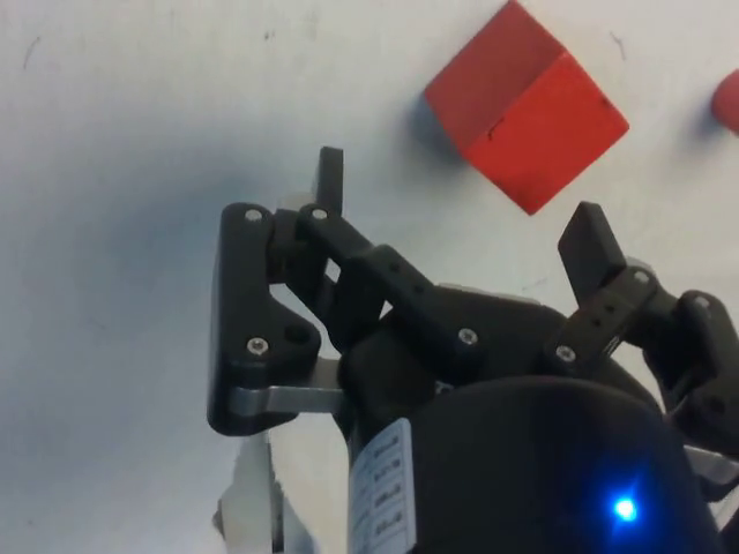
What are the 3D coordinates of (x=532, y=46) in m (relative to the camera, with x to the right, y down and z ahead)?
(0.057, -0.086, 0.251)

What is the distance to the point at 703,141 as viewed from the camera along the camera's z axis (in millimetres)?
341

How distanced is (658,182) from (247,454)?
271 mm

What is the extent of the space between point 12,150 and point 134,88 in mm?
53

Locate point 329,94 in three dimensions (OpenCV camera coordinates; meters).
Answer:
(-0.017, -0.078, 0.281)

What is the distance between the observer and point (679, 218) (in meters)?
0.371

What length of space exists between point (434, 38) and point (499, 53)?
0.028m

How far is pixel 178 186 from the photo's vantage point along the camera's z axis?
293 mm

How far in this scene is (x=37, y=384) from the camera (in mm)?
347

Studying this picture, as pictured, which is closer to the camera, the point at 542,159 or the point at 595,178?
the point at 542,159

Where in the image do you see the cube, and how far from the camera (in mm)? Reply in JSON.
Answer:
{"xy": [527, 109], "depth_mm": 250}

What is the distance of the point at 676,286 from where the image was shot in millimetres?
407

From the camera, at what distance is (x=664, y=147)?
13.29 inches

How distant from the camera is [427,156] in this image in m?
0.311

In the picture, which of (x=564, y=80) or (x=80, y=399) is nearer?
(x=564, y=80)

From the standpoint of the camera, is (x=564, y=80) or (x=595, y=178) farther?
(x=595, y=178)

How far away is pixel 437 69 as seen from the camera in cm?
28.5

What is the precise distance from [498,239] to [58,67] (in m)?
0.209
